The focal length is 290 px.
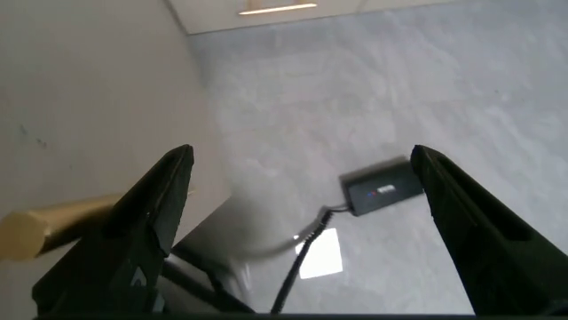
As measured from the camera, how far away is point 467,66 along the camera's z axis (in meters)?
0.86

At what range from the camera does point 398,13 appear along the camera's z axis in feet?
2.74

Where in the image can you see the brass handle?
(53,227)

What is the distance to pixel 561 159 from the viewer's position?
0.88 m

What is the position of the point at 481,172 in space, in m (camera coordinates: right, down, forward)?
(0.600, 0.043, 0.871)

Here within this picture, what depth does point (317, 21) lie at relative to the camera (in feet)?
2.66

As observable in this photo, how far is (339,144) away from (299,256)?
337 mm

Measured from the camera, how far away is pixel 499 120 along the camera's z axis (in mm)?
871

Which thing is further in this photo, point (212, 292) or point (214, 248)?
point (214, 248)

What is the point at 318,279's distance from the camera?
0.81m

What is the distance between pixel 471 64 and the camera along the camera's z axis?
86.0 cm

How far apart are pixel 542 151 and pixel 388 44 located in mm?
580

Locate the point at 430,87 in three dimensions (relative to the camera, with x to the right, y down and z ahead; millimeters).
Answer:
(438, -211, 856)

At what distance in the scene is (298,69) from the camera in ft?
2.68

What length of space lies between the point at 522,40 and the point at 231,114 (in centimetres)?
90.0

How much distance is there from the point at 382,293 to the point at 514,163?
56.6 cm

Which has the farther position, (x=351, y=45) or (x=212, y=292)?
(x=351, y=45)

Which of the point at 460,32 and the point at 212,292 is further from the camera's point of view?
the point at 460,32
